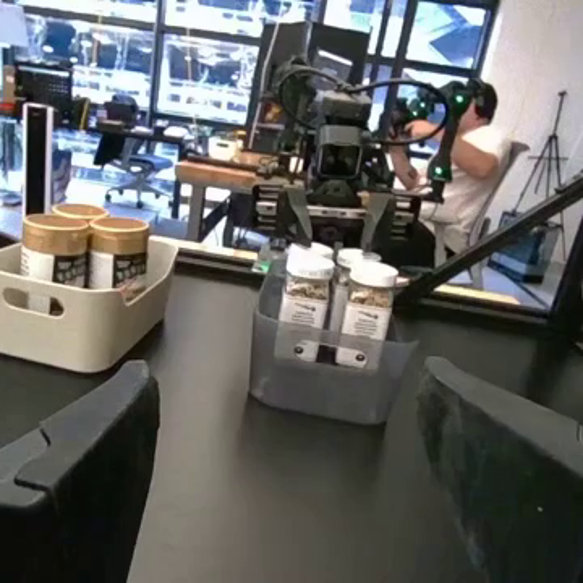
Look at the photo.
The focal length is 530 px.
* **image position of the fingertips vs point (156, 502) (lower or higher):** higher
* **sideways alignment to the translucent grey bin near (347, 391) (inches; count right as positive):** 3
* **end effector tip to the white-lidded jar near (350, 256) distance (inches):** 16
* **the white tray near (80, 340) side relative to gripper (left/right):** left
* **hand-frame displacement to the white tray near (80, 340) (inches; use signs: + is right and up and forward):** -6, -5, 12
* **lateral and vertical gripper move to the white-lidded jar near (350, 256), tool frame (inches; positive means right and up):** 4, -3
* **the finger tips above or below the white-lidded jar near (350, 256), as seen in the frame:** below
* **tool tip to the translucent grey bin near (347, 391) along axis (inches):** 11
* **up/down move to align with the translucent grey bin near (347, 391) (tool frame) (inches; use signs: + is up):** -7
